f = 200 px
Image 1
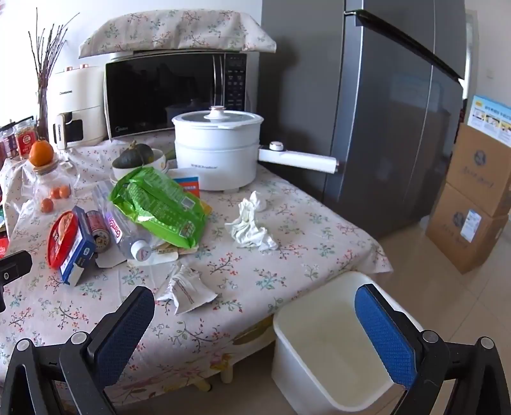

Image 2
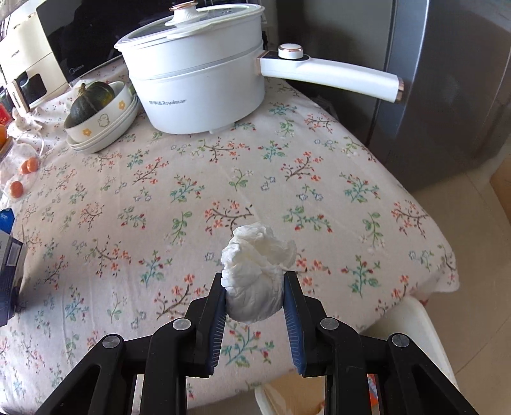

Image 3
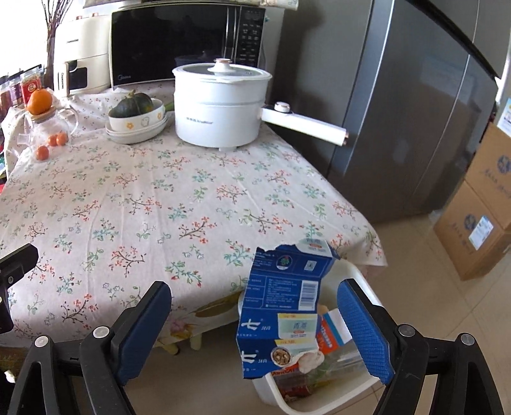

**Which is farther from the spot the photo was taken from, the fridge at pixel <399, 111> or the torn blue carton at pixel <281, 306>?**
The fridge.

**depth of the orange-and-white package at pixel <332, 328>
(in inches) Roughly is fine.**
13 in.

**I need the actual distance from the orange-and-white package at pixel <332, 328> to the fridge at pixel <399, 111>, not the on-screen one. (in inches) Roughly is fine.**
22 in.

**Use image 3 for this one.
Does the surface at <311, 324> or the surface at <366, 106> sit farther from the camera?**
The surface at <366, 106>.

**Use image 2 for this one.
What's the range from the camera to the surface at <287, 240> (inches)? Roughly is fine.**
9 in.

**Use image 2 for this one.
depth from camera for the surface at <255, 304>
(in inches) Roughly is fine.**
4 in.

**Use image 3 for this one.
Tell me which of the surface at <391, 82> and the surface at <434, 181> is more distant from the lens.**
The surface at <434, 181>.

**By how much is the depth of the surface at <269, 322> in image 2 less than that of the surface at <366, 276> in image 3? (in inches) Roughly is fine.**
9 in.

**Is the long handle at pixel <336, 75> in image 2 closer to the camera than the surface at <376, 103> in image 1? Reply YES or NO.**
YES.

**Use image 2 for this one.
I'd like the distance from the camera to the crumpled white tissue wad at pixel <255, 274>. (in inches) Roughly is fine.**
4 in.

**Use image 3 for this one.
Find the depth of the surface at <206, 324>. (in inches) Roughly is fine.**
13 in.

